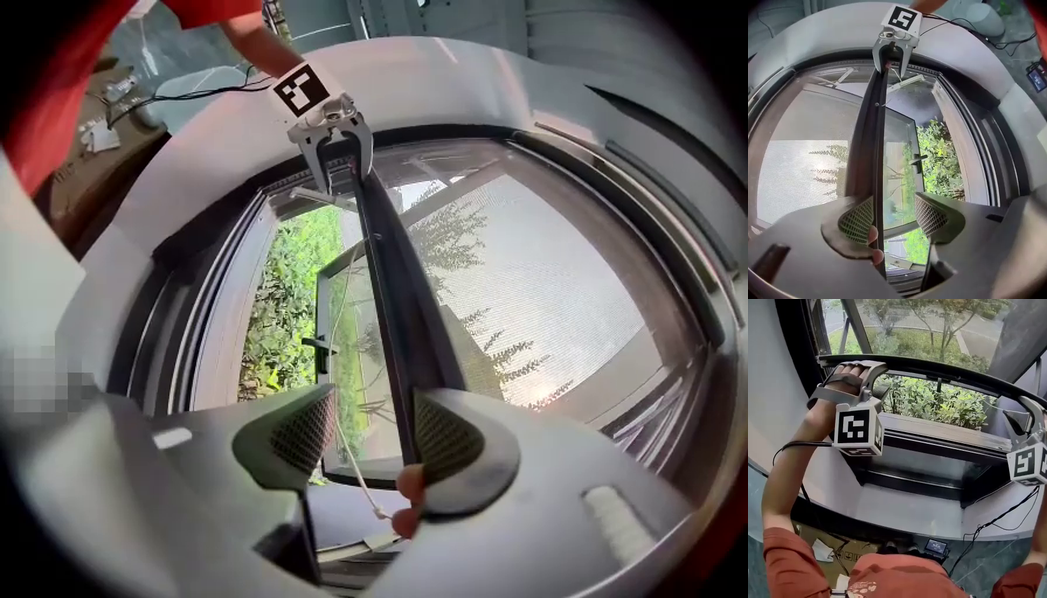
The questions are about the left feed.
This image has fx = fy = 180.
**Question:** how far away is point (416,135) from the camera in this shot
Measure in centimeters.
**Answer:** 35.0 cm

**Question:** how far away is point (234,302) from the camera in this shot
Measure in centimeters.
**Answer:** 28.3 cm

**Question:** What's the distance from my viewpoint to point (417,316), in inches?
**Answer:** 4.3 in

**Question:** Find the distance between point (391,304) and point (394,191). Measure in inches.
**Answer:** 20.1 in

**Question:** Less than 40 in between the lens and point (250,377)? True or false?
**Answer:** True

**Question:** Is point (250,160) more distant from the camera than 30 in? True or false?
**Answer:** False

